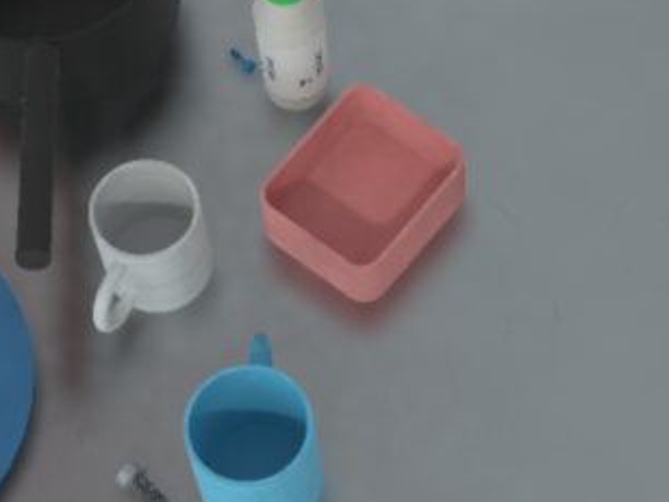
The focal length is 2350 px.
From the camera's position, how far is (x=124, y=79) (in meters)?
1.597

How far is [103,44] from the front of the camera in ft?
5.066

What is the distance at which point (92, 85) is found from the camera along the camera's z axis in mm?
1583

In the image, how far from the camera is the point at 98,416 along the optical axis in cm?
150.7

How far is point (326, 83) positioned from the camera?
5.216 feet

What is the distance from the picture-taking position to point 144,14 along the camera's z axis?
5.100ft

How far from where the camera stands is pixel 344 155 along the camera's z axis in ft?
5.170
